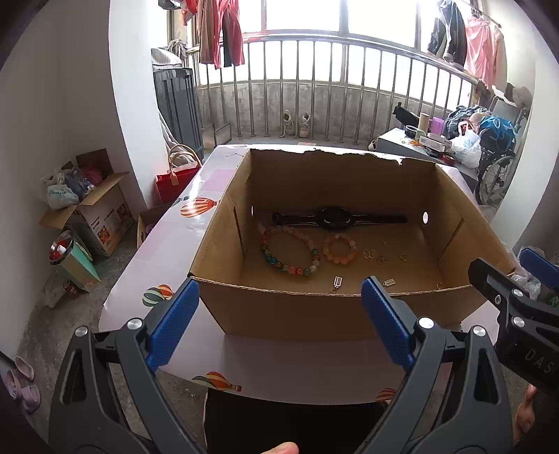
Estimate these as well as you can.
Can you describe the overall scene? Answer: An open cardboard box holding a few accessories sits on a covered table in a room with a curved metal railing along the windows. Clothes hang near the windows, and bags, boxes and other belongings are piled around the sides. Parts of black and blue gripper hardware show in the foreground.
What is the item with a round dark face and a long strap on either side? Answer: It is a black wristwatch.
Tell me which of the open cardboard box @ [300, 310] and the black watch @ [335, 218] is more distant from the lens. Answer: The black watch
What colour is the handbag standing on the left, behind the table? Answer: Red
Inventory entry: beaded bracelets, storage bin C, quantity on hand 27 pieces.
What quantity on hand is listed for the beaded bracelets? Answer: 27 pieces
